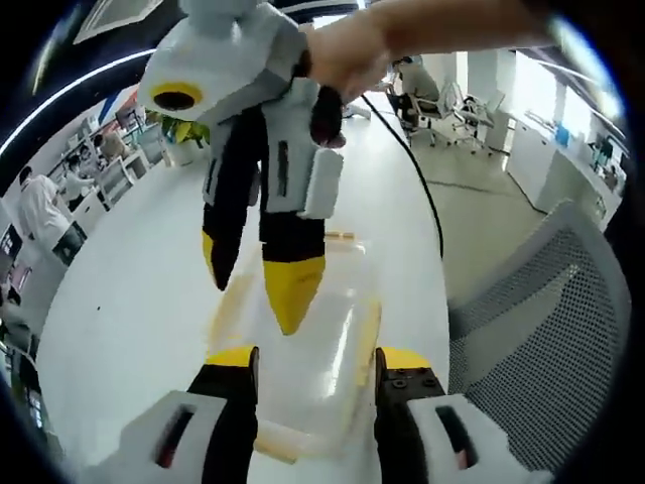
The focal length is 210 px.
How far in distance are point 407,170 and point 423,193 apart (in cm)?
8.3

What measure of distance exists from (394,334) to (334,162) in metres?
0.178

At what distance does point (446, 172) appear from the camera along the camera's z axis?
183.8 centimetres

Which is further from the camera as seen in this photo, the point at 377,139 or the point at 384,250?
the point at 377,139

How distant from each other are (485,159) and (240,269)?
320.3cm

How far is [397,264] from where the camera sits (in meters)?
0.252

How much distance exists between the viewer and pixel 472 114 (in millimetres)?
1980

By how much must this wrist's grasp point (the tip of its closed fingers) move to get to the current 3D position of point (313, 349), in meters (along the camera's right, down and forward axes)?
(-0.002, 0.049, 0.074)

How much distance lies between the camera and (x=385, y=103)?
886mm

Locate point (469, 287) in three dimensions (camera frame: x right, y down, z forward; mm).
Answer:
(158, 40, 182)

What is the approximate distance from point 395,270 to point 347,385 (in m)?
0.144

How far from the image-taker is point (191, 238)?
34.5 cm

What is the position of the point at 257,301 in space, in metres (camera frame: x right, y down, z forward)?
(-0.073, 0.062, 0.244)

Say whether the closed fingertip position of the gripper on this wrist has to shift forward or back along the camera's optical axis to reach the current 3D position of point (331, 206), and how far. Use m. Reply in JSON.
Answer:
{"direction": "back", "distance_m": 0.025}

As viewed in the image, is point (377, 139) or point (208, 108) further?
point (377, 139)

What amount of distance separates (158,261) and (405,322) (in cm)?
41.4

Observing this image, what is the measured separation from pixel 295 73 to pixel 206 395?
5.58 inches

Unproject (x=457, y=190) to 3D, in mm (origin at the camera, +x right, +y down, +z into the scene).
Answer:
(1291, -562, 1634)

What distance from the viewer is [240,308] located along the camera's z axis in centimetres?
24.0

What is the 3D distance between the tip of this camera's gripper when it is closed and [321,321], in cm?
9.8

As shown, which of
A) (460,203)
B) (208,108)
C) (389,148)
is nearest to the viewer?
(208,108)

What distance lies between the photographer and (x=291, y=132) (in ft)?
0.283

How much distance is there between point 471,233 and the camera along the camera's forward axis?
50.90 inches

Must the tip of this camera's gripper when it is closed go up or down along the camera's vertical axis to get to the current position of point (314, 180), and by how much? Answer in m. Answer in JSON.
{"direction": "up", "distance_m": 0.080}

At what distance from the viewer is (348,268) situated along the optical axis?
258 millimetres

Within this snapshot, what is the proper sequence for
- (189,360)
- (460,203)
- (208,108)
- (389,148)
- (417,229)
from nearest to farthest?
(208,108), (189,360), (417,229), (389,148), (460,203)
